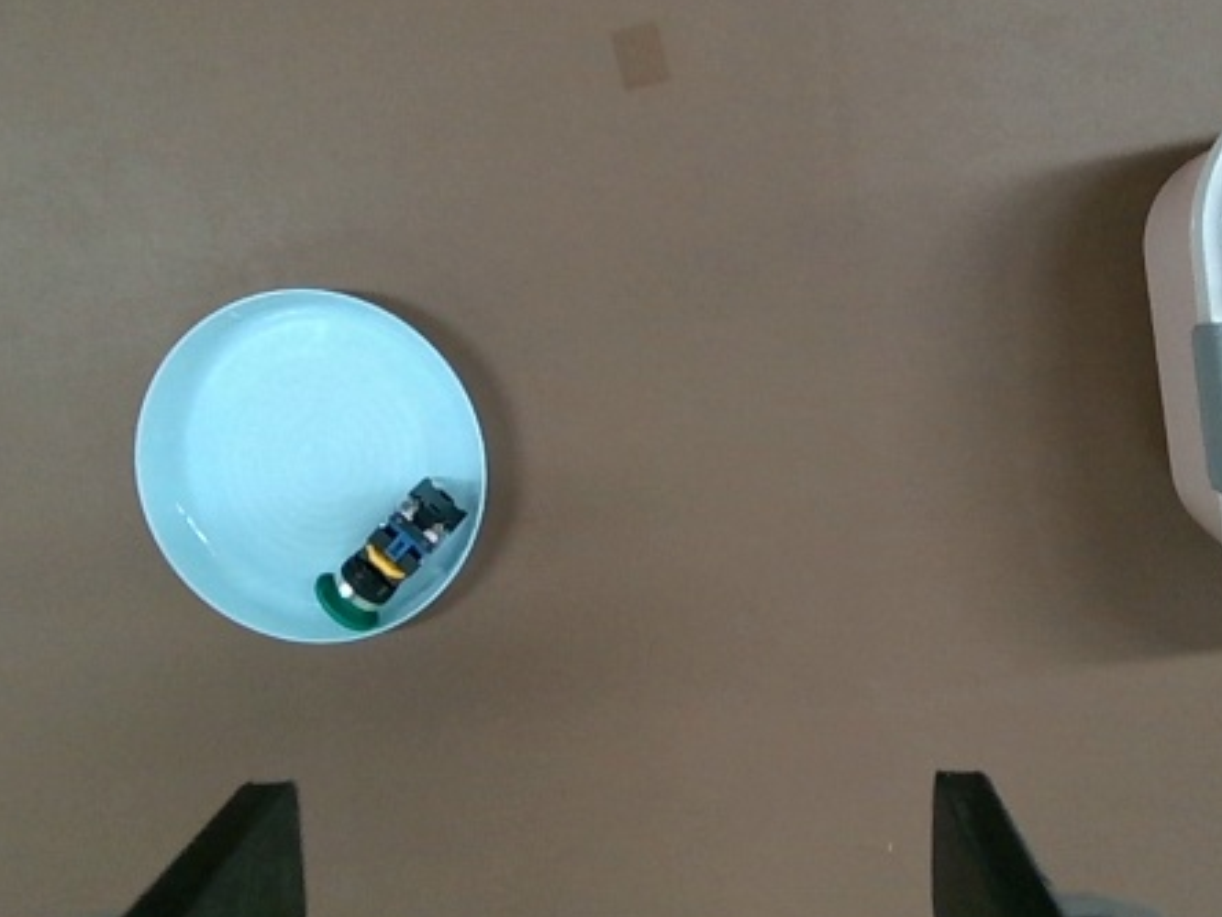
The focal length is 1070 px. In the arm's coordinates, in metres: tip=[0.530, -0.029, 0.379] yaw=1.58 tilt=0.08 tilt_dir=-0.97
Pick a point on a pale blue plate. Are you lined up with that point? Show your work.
Pale blue plate: at (301, 408)
Spot straight below the gripper: (722, 412)
Error right in the picture ≈ -0.220 m
Error up in the picture ≈ 0.005 m
Picture right, in the arm's axes = (cos(yaw), sin(yaw)) = (cos(1.58), sin(1.58)) = (-0.009, 1.000)
Picture up, in the arm's axes = (-sin(yaw), cos(yaw)) = (-1.000, -0.009)
Move = error right × picture right + error up × picture up = -0.220 × (-0.009, 1.000) + 0.005 × (-1.000, -0.009) = (-0.003, -0.220) m
Goal = tip + move = (0.530, -0.029) + (-0.003, -0.220) = (0.527, -0.249) m
Length of the move = √((-0.003)² + (-0.220)²) = 0.220 m
Lined up (within 0.02 m)? 0.220 ≥ 0.02, so no
